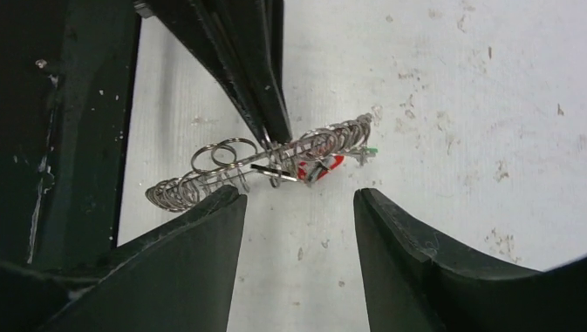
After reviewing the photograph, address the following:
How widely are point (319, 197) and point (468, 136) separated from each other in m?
0.159

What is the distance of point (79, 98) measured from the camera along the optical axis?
13.36 inches

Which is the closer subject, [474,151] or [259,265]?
[259,265]

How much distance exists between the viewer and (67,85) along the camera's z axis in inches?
13.37

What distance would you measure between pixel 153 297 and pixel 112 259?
2.2 centimetres

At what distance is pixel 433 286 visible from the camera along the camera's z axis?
0.062 meters

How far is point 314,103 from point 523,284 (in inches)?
12.69

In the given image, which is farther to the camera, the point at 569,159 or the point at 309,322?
the point at 569,159

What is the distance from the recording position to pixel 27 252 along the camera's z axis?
12.61 inches

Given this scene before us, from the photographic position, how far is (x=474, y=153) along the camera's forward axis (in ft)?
1.183

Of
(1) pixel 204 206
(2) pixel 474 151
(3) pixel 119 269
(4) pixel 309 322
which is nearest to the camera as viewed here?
(3) pixel 119 269

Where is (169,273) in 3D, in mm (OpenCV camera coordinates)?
(-24, 21, 75)

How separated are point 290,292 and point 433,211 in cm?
14.9

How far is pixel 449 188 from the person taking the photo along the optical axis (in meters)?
0.355

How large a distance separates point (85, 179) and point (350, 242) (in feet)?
0.780

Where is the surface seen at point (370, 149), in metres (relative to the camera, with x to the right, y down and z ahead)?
(0.072, -0.016, 0.350)

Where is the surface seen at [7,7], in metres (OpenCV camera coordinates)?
(-0.260, -0.145, 0.343)

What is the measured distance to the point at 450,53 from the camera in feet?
1.220

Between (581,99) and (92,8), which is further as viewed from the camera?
(581,99)

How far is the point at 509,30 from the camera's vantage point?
38.0 centimetres

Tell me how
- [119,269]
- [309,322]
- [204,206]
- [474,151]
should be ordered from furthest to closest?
[474,151] → [309,322] → [204,206] → [119,269]

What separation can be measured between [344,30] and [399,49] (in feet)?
0.192

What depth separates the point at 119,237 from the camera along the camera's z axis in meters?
0.329
